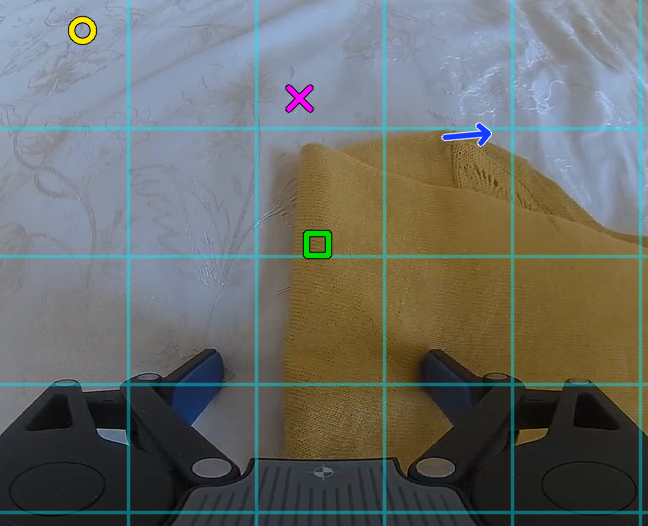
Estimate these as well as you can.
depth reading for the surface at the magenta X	19.7 cm
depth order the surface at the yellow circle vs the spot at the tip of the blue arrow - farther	the surface at the yellow circle
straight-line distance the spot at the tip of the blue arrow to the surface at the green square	12.7 cm
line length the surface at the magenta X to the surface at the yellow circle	24.1 cm
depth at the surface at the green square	15.2 cm
